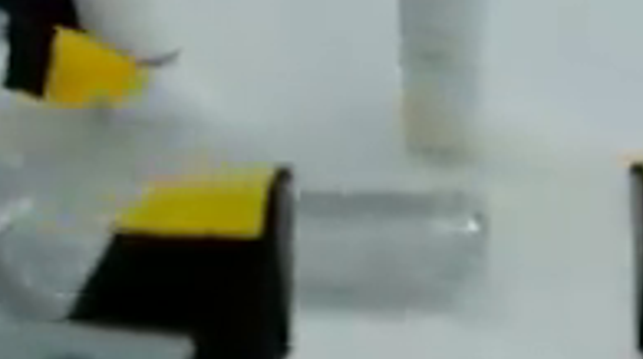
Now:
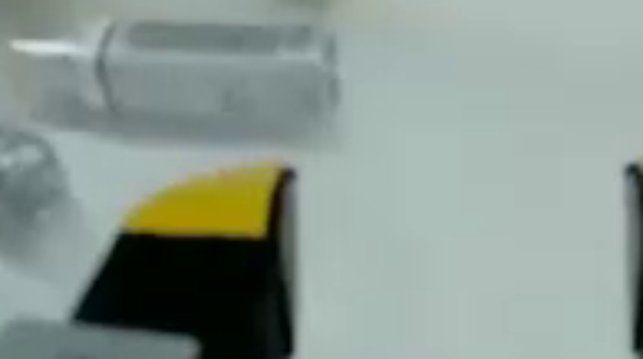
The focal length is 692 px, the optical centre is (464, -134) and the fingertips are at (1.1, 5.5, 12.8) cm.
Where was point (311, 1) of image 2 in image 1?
[444, 153]
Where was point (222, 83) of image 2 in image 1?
[372, 252]
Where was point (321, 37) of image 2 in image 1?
[471, 203]
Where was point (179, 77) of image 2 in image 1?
[329, 247]
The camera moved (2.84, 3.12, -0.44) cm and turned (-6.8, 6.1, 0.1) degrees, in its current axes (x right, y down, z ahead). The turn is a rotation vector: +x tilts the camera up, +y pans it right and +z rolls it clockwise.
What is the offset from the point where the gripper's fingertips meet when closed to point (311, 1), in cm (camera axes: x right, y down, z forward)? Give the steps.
Same point in image 1: (444, 153)
Lens distortion: too large to triangulate
Estimated depth ≈ 28.8 cm
Right of the camera ≈ -6.6 cm
Down from the camera ≈ 5.8 cm
Offset = (right, down, depth) - fingertips = (-6.6, 5.8, 28.8) - (1.1, 5.5, 12.8) = (-7.7, 0.3, 16.0) cm
Between the fingers? no
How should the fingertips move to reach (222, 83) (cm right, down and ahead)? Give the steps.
Same point in image 1: (372, 252)
Lens distortion: too large to triangulate
Estimated depth ≈ 21.6 cm
Right of the camera ≈ -8.2 cm
Down from the camera ≈ 7.4 cm
Offset = (right, down, depth) - fingertips = (-8.2, 7.4, 21.6) - (1.1, 5.5, 12.8) = (-9.3, 1.9, 8.8) cm
Between the fingers? no
